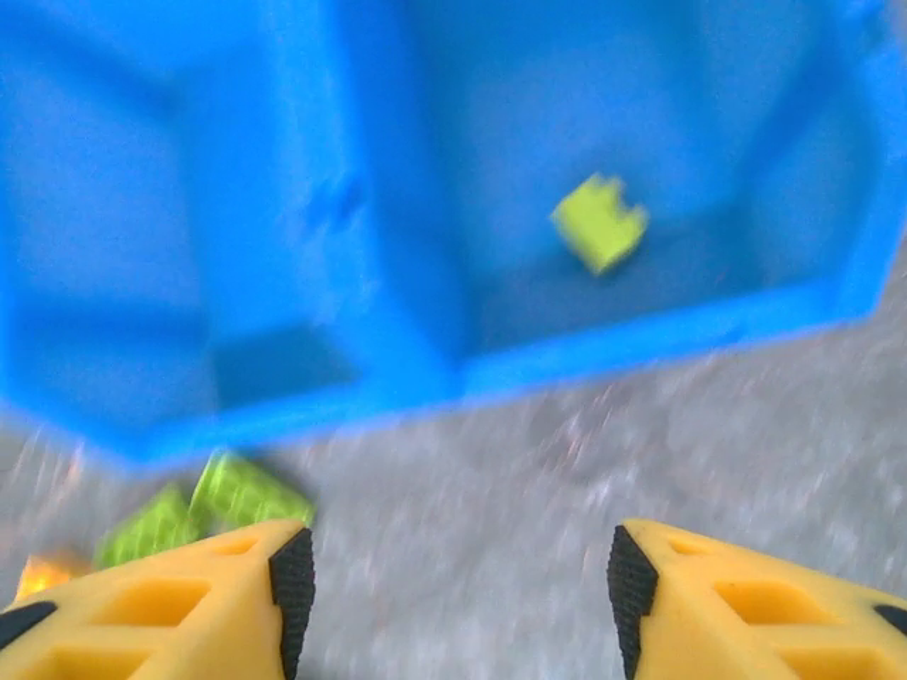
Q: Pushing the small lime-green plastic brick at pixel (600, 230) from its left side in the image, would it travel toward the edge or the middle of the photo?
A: the edge
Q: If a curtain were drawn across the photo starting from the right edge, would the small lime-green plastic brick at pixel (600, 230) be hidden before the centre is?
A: yes
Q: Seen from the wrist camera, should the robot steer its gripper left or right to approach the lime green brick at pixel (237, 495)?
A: left
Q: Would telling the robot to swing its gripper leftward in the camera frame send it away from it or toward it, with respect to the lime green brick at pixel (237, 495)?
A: toward it
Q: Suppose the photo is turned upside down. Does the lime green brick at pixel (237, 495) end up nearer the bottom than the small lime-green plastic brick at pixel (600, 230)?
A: no
